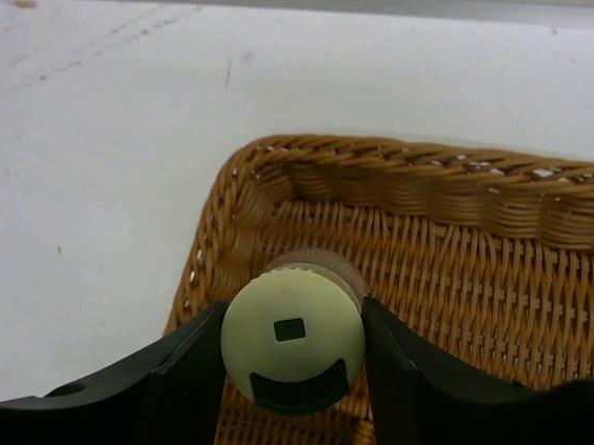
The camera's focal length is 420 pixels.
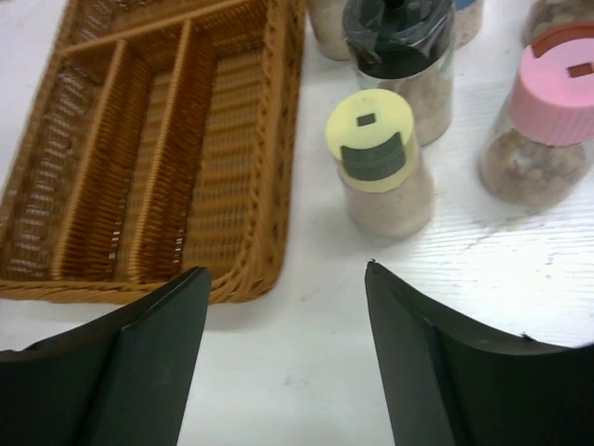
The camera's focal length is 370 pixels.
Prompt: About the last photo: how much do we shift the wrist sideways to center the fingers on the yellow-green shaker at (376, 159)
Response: Centering the tool tip on the yellow-green shaker at (376, 159) calls for a sideways translation of 0.044 meters to the right.

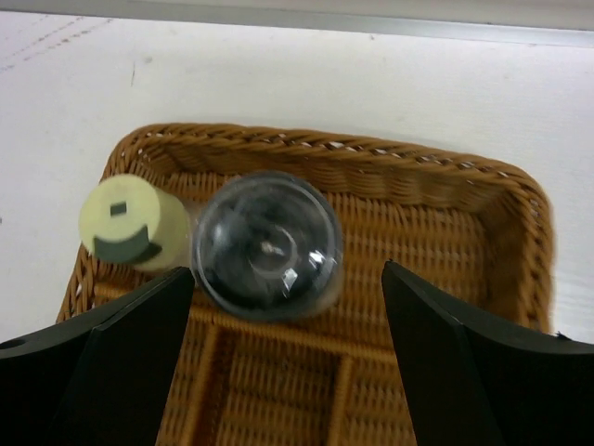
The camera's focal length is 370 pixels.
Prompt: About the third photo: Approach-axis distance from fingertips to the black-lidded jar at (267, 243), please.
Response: Counting only the direction the gripper points, the black-lidded jar at (267, 243) is ahead of the jaw tips by 0.008 meters.

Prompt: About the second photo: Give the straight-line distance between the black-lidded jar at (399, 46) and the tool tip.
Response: Straight-line range from the fingertips to the black-lidded jar at (399, 46): 0.138 meters.

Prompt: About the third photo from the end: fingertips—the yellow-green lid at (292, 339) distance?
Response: Straight-line range from the fingertips to the yellow-green lid at (292, 339): 0.022 meters.

